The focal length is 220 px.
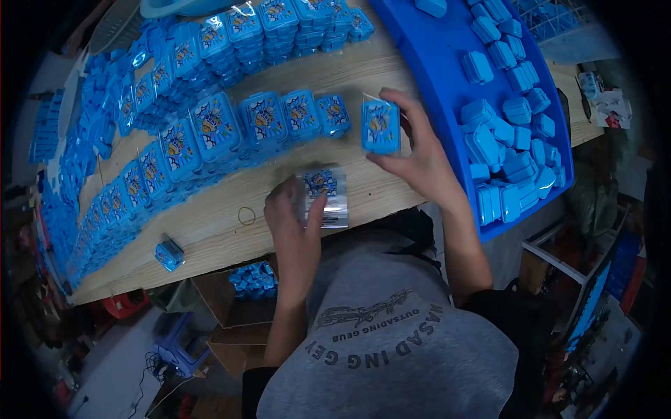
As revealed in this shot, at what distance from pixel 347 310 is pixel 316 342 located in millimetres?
58

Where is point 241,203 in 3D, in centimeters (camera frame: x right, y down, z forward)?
(-16.2, -2.4, 35.0)

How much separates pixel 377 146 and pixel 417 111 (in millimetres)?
57

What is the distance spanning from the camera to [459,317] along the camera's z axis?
0.188m

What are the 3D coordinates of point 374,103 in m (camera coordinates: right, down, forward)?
(0.042, -0.121, 0.204)

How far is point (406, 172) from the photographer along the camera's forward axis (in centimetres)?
21.7

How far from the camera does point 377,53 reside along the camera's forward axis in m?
0.286

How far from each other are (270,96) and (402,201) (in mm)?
259

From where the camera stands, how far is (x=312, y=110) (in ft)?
0.751

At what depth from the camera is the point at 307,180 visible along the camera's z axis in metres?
0.309

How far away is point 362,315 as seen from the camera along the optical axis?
228 mm

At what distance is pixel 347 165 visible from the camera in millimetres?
333

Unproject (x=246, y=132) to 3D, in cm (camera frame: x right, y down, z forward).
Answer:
(-8.7, -8.4, 18.7)

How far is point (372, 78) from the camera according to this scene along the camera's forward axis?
0.292 meters

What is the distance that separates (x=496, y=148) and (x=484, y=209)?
9.7 centimetres

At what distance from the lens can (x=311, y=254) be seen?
245 millimetres

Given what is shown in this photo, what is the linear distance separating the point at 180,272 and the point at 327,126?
1.434ft

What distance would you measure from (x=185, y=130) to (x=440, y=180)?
0.843ft
